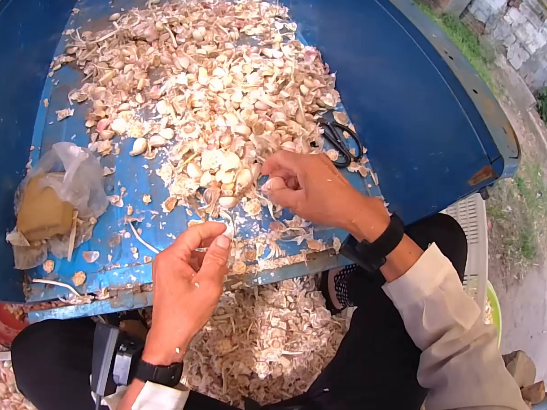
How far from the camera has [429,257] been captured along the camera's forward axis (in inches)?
10.47

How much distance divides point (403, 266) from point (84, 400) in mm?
354

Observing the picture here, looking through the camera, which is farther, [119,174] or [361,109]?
[361,109]

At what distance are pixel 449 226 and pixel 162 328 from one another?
0.42 meters

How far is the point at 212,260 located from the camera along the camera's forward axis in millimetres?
254

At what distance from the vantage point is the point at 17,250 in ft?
0.83

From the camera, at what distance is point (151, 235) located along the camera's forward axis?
34.6 centimetres

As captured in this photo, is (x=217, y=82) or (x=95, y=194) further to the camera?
(x=217, y=82)

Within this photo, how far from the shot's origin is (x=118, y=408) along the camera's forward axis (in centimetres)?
17.9

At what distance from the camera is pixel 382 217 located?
288 mm

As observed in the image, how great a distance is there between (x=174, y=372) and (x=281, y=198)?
0.757 feet

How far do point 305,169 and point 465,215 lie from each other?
77.4 centimetres

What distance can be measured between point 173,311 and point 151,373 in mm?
61

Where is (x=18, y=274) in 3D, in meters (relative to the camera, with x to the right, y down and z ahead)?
(-0.356, 0.086, 0.254)

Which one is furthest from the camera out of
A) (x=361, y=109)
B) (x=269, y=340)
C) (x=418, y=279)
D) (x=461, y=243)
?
(x=361, y=109)

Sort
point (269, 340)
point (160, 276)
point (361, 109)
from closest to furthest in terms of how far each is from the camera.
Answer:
point (160, 276)
point (269, 340)
point (361, 109)

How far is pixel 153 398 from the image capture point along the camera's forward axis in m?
0.18

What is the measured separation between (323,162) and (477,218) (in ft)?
2.47

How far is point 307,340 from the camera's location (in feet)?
1.68

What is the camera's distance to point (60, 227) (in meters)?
0.27

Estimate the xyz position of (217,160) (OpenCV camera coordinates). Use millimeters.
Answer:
(-79, -64, 385)

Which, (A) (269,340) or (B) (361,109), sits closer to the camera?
(A) (269,340)

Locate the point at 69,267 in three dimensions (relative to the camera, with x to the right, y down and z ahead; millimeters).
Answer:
(-282, 81, 299)
